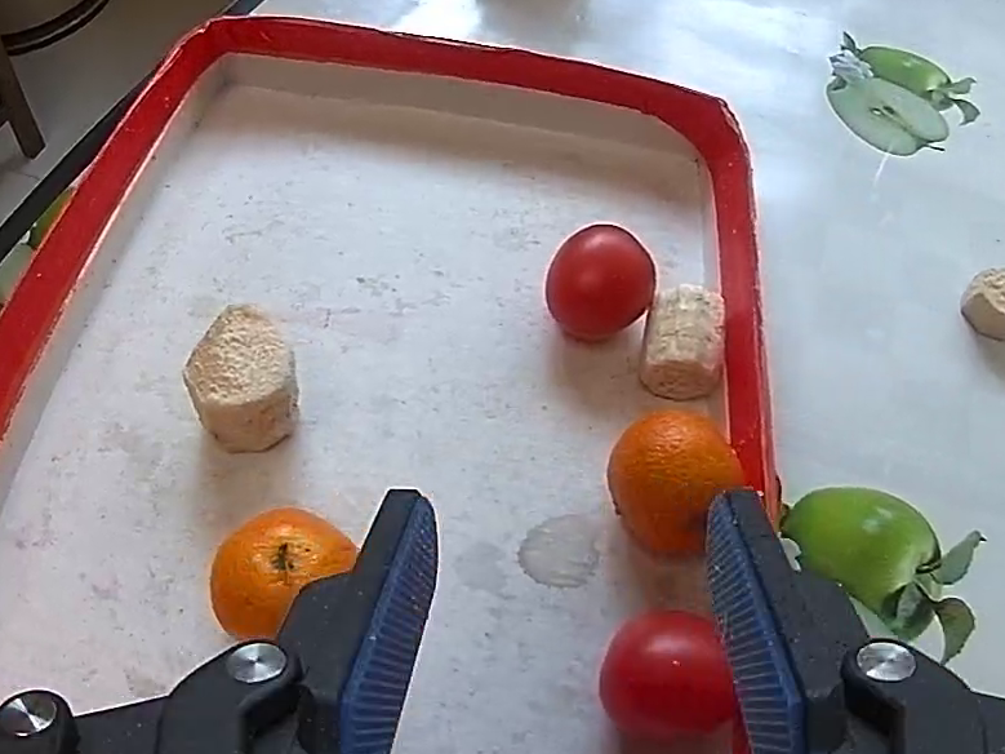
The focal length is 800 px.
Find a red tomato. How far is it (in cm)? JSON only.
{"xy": [662, 684], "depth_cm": 15.6}
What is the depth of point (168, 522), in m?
0.184
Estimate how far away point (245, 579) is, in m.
0.153
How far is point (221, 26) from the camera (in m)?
0.270
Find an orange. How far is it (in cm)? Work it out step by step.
Pixel: (670, 462)
Edge pixels: (633, 536), (707, 419)
Size in the image = sqrt((707 - 633)^2 + (536 - 419)^2) = 138 px
Actual size: about 3.3 cm
Distance from the camera = focal length * actual size / size in the image = 800 * 3.3 / 138 = 19.1 cm
